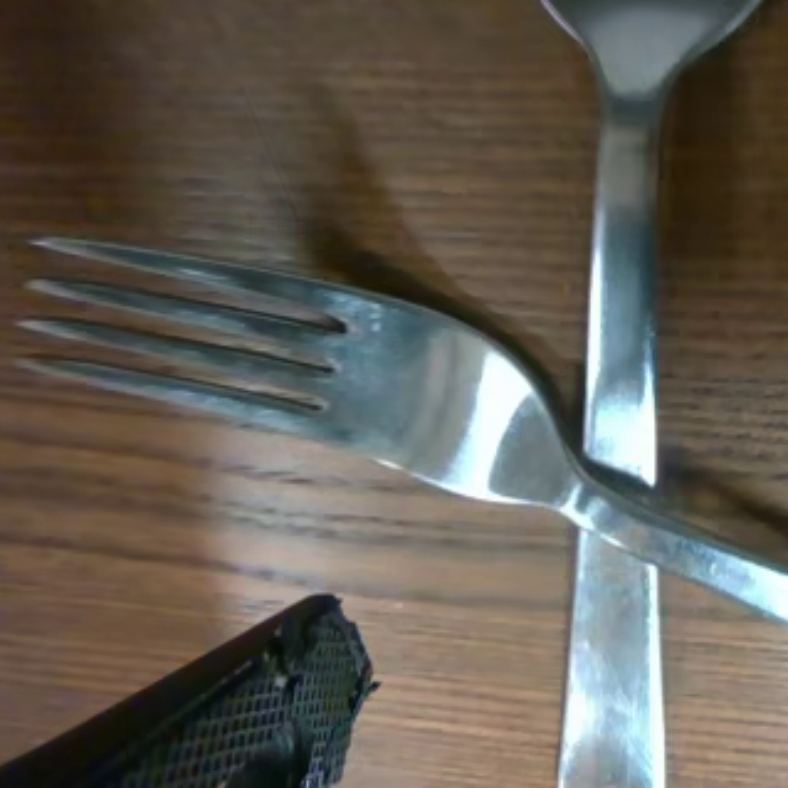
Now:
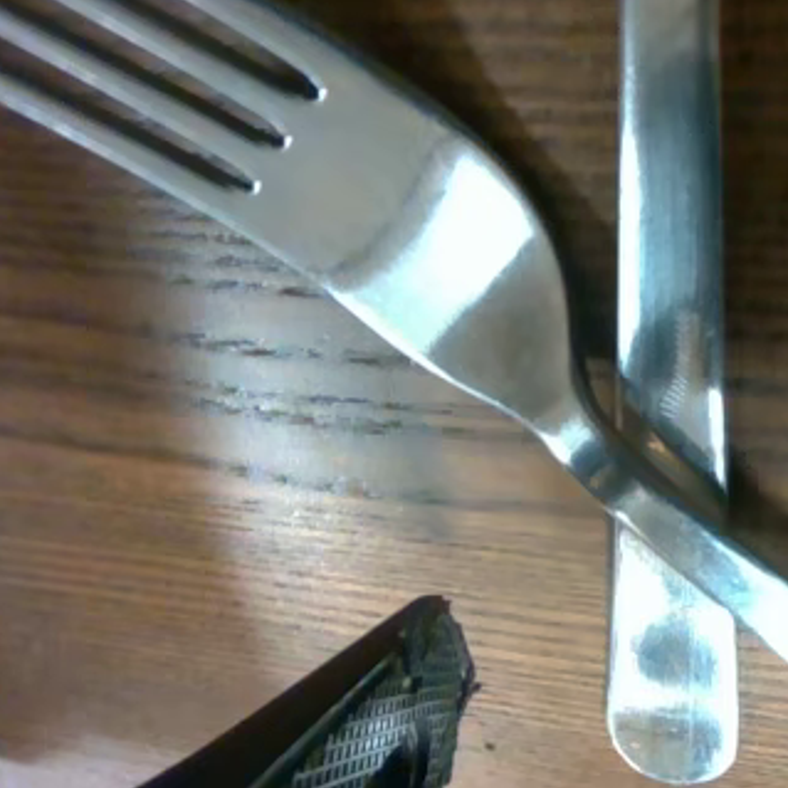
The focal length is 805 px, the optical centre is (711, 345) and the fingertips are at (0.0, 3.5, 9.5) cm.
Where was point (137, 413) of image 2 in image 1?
[185, 528]
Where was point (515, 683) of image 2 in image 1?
[481, 756]
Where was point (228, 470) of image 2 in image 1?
[256, 575]
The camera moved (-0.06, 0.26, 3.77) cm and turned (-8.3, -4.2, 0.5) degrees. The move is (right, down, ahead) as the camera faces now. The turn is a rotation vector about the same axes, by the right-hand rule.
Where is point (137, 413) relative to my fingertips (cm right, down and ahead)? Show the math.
In image 1: (185, 528)
Lens distortion: small
With the camera's turn undone = (185, 528) rotated by (8.3, 4.2, -0.5) degrees = (277, 407)
Parallax in x = 277 - 137 = 140 px
Pixels from centre = 277 - 711 = -434 px
Depth = (focal length * move right - pixels from centre * move ahead) / parallax = (805 * (-0.06) - (-434) * 3.77) / 140 = (-48.3 - (-1636.18)) / 140 = 1587.88 / 140 = 11.3 cm
Right of the camera = (x - centre x) * depth / focal length = (137 - 711) * 11.3 / 805 = -8.1 cm
Down from the camera = (y - centre y) * depth / focal length = (413 - 345) * 11.3 / 805 = 1.0 cm
From the fingertips = (right, down, depth) - fingertips = (-8.1, 1.0, 11.3) - (0.0, 3.5, 9.5) = (-8.1, -2.5, 1.8) cm
Between the fingers? no
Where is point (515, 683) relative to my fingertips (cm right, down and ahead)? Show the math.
In image 1: (481, 756)
Lens distortion: small
With the camera's turn undone = (481, 756) rotated by (8.3, 4.2, -0.5) degrees = (558, 614)
Parallax in y = 614 - 683 = -69 px
Pixels from centre = 614 - 345 = 269 px
Depth = (focal length * move down - pixels from centre * move ahead) / parallax = (805 * 0.26 - 269 * 3.77) / (-69) = (209.3 - 1014.13) / (-69) = -804.83 / (-69) = 11.7 cm
Right of the camera = (x - centre x) * depth / focal length = (515 - 711) * 11.7 / 805 = -2.8 cm
Down from the camera = (y - centre y) * depth / focal length = (683 - 345) * 11.7 / 805 = 4.9 cm
From the fingertips = (right, down, depth) - fingertips = (-2.8, 4.9, 11.7) - (0.0, 3.5, 9.5) = (-2.8, 1.4, 2.2) cm
Between the fingers? no
